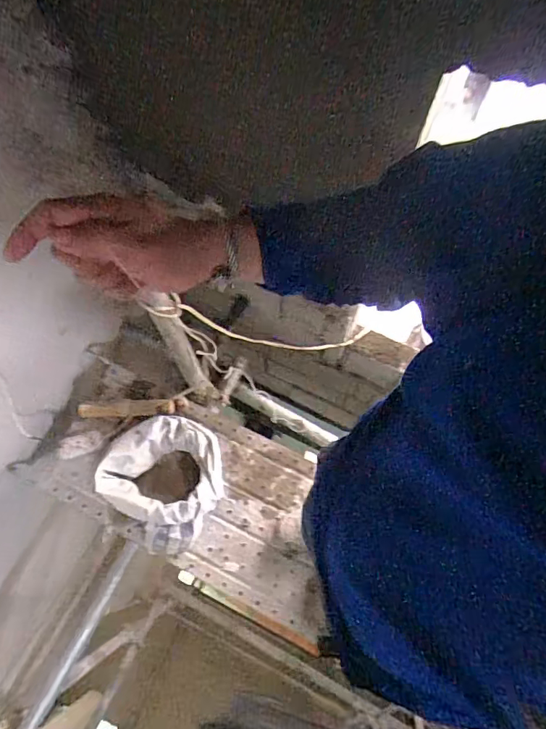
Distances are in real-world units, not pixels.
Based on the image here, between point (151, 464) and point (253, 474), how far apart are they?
28.6cm

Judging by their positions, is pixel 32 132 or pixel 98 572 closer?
pixel 32 132

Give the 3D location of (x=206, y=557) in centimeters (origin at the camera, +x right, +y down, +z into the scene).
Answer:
(-18.3, 52.7, 130.7)

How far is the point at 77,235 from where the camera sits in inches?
13.27

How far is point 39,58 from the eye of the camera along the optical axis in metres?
0.871

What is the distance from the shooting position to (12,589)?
1694 millimetres

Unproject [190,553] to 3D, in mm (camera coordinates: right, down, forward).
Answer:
(-225, 518, 1310)

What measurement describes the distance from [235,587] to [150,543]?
25.7cm

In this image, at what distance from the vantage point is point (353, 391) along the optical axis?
2.028 metres

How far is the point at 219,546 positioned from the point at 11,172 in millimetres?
1034

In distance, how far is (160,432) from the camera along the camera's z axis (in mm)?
1260

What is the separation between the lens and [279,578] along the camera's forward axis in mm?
1289

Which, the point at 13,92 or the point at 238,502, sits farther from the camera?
the point at 238,502

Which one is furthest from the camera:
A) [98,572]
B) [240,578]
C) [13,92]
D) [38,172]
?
[98,572]

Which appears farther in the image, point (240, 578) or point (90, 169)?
point (240, 578)

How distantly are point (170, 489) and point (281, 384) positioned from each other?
35.28 inches

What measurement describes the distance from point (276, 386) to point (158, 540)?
3.281 feet

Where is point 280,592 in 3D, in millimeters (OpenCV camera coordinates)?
(20, 606, 1274)

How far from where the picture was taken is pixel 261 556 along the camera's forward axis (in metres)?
1.310

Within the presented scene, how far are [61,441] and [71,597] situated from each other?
31.85 inches

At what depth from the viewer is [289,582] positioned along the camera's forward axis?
128.3cm

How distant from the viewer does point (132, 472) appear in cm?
126.8

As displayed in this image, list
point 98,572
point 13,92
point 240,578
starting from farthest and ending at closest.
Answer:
point 98,572 → point 240,578 → point 13,92
